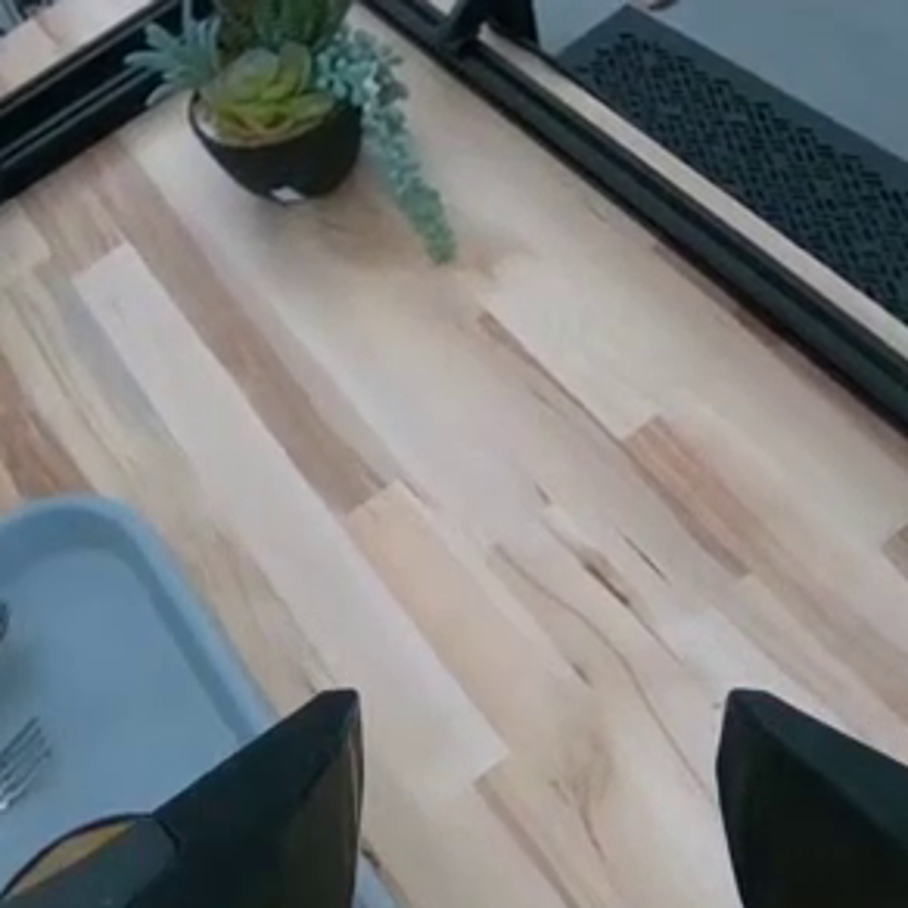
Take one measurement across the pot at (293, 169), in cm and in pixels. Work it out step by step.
Real size ≈ 8.5 cm
Edge pixels: (208, 150), (355, 153)
Size in pixels = sqrt((355 - 208)^2 + (153 - 150)^2) = 147 px
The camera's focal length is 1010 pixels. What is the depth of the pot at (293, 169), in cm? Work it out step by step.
Depth = focal length * real size / size in pixels = 1010 * 8.5 / 147 = 58.4 cm
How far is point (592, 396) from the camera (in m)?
0.507
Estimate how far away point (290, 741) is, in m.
0.090
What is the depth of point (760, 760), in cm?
9.2
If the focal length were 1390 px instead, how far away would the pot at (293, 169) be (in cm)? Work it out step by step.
Depth = focal length * real size / size in pixels = 1390 * 8.5 / 147 = 80.4 cm
